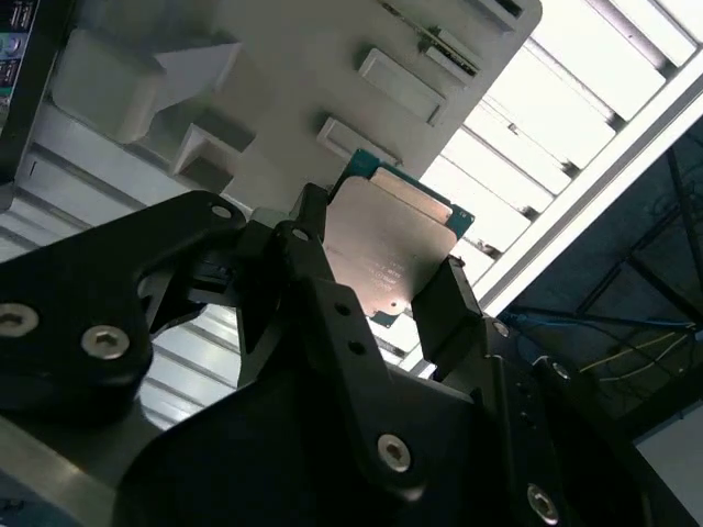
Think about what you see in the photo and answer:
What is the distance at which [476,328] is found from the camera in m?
0.121

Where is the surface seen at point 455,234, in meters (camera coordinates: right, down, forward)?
(0.034, -0.009, 0.139)

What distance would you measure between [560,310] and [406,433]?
1412 millimetres

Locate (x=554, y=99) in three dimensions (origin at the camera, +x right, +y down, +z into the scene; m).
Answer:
(0.132, -0.105, 0.279)

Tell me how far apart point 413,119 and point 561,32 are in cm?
10.1

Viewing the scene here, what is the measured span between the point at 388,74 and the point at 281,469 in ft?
0.795

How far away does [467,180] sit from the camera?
30.5 cm

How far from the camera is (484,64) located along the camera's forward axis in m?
0.242

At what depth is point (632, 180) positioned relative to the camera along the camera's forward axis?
300mm

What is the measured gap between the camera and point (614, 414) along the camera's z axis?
1526 millimetres

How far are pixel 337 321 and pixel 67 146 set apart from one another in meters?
0.302

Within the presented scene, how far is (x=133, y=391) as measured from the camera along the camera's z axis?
61 mm

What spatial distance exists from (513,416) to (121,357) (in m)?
0.068

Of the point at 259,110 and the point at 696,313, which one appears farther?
the point at 696,313

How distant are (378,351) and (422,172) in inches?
9.16

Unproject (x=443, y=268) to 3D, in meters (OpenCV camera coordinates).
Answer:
(0.031, 0.002, 0.143)

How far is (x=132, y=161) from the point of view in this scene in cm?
30.1

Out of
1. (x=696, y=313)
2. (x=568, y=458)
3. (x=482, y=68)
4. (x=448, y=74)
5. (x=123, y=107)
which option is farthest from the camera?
(x=696, y=313)

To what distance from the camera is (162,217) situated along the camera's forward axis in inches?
3.66

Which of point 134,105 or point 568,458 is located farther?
point 134,105

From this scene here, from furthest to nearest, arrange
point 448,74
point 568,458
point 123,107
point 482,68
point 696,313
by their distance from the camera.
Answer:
point 696,313, point 448,74, point 482,68, point 123,107, point 568,458

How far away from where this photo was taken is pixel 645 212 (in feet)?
3.866

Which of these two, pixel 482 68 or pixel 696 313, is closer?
pixel 482 68
